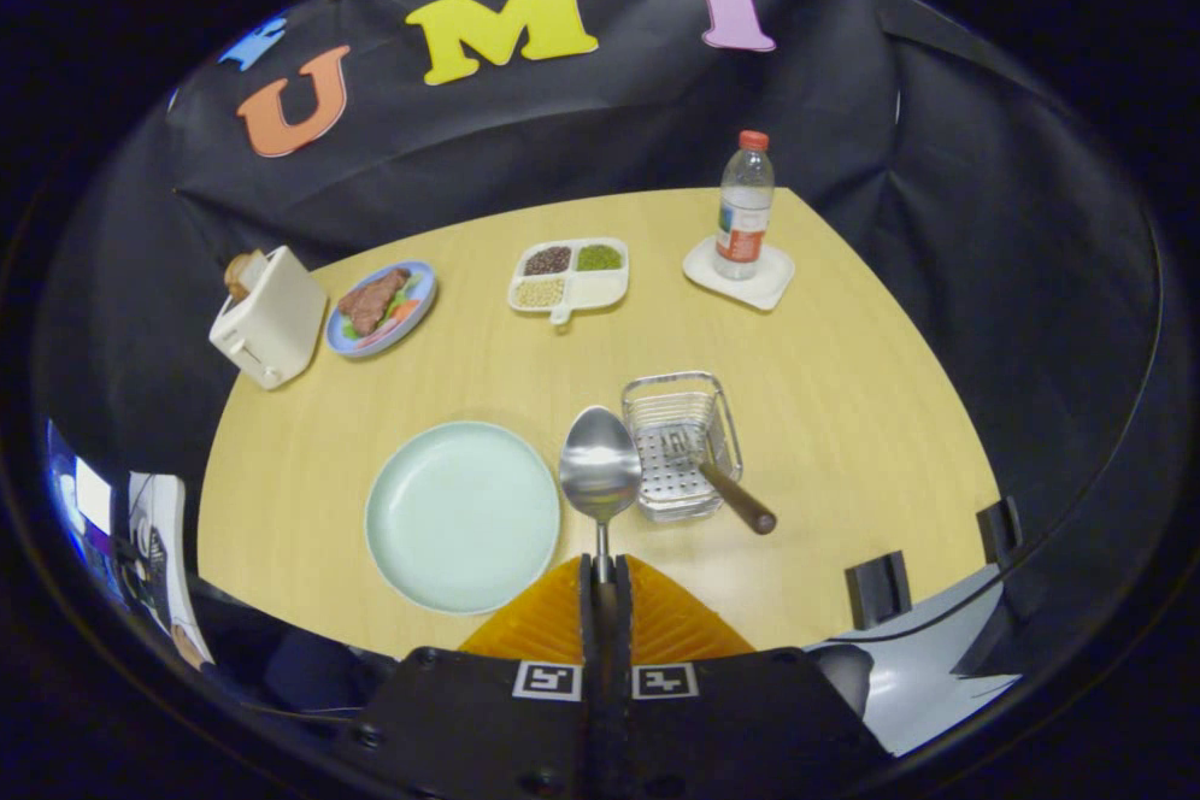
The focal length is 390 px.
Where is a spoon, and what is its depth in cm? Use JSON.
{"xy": [600, 460], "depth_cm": 14.8}
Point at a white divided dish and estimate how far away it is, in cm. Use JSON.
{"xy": [594, 289], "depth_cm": 46.6}
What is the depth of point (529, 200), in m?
0.72
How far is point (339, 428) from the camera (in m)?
0.40
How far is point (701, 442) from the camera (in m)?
0.32
